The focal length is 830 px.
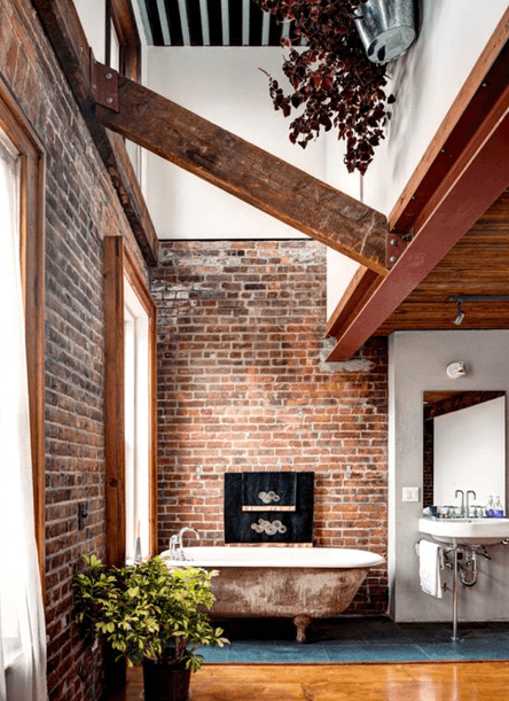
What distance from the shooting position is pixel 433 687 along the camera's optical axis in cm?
462

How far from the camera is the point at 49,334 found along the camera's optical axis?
11.0 ft

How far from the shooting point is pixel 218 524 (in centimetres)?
706

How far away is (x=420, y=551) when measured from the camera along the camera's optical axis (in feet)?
21.4

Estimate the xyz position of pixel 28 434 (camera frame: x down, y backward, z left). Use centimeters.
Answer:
(28, -277, 76)

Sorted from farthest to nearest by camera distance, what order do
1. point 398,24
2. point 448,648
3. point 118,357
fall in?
point 448,648 > point 118,357 > point 398,24

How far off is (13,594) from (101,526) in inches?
71.2

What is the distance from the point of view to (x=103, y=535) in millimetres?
4537

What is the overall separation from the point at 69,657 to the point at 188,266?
4.17m

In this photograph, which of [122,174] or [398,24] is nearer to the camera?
[398,24]

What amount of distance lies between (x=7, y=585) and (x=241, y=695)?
2276 mm

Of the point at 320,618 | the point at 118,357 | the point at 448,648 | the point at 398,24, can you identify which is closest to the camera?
the point at 398,24

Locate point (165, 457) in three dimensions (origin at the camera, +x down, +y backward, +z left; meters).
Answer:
(0.91, -7.11, 0.76)

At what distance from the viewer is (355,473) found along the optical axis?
23.3ft

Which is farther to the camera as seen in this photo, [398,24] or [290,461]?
[290,461]

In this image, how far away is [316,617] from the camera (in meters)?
6.15

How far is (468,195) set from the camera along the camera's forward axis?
116 inches

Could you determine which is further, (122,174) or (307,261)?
(307,261)

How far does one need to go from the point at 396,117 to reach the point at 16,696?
9.32 feet

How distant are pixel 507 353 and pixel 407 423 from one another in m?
0.99

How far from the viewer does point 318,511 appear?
278 inches

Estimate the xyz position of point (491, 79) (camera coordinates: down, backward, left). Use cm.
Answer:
(-78, -239, -68)

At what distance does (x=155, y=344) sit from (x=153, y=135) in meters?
3.16
